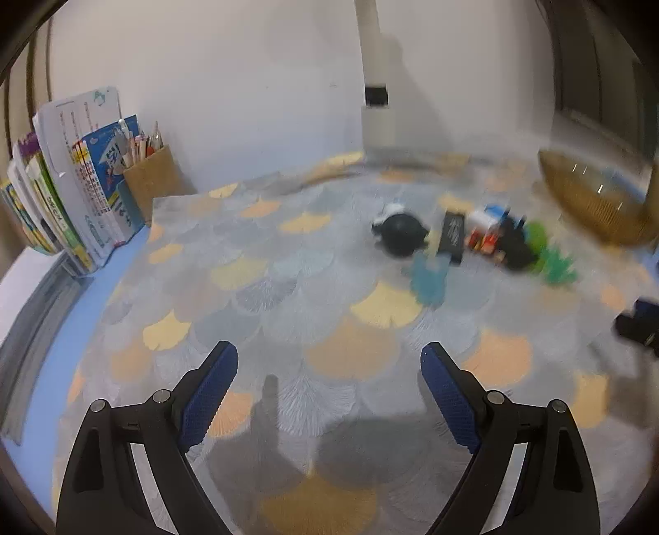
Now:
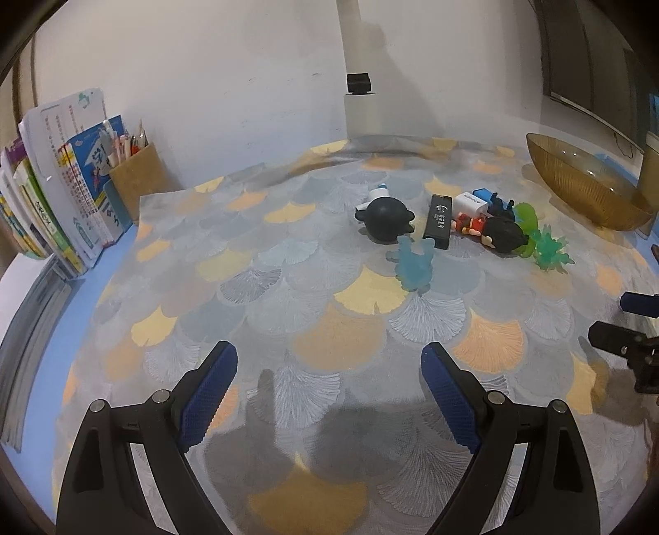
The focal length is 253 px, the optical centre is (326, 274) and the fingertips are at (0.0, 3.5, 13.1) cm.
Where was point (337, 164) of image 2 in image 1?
[353, 176]
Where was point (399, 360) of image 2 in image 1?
[412, 372]
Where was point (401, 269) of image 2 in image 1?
[416, 284]
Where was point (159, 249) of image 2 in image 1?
[172, 252]
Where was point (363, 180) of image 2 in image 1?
[378, 193]
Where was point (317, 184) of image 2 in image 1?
[332, 195]
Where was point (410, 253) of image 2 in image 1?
[424, 269]
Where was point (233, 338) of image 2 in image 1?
[247, 345]
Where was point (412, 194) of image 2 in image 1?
[426, 210]
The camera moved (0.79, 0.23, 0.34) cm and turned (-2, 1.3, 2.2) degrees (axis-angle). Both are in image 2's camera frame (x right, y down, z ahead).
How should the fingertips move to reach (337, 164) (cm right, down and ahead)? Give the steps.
Match in image 1: (353, 176)
Lens distortion: small
With the camera's turn undone = (353, 176) rotated by (2, -1.3, -2.2) degrees = (344, 165)
Shift in x = 344 - 337 = 7 px, too small to triangulate
Estimated depth ≈ 31.4 cm
Right of the camera ≈ 1.5 cm
Down from the camera ≈ -14.6 cm
From the fingertips = (right, down, depth) - fingertips = (1.5, -14.6, 31.4) - (0.0, 3.5, 13.1) = (1.5, -18.1, 18.3) cm
Between the fingers? no
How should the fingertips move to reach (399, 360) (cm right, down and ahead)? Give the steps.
Match in image 1: (412, 372)
Lens distortion: small
With the camera's turn undone = (412, 372) rotated by (2, -1.3, -2.2) degrees = (408, 358)
Shift in x = 408 - 399 = 9 px, too small to triangulate
Estimated depth ≈ 14.0 cm
Right of the camera ≈ 4.3 cm
Down from the camera ≈ 5.1 cm
From the fingertips = (right, down, depth) - fingertips = (4.3, 5.1, 14.0) - (0.0, 3.5, 13.1) = (4.3, 1.6, 0.9) cm
Between the fingers? maybe
